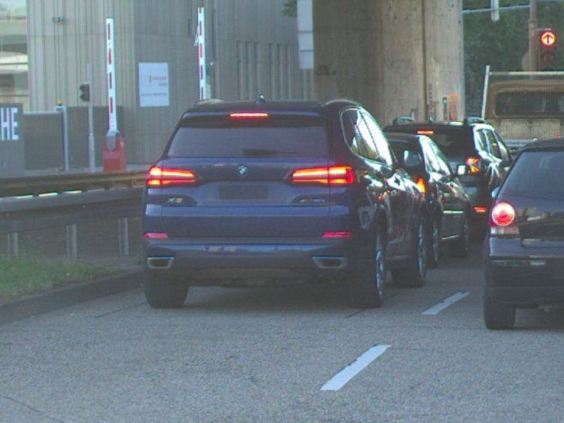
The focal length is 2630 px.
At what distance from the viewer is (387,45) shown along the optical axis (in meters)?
45.2

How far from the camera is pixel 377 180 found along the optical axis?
21339mm

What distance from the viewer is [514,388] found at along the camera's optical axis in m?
15.0

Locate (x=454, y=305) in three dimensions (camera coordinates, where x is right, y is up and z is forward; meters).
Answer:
(1.41, -0.77, 21.45)

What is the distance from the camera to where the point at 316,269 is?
21307mm

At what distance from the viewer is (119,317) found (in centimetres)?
2039

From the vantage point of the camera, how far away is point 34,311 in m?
20.9

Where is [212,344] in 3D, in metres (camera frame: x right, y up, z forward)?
(-0.47, -0.90, 17.92)

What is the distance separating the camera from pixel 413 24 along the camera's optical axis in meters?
46.1

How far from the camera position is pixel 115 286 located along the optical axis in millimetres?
23521

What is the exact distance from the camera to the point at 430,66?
156 feet

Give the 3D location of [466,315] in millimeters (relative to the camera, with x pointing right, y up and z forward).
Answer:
(1417, -799, 20221)
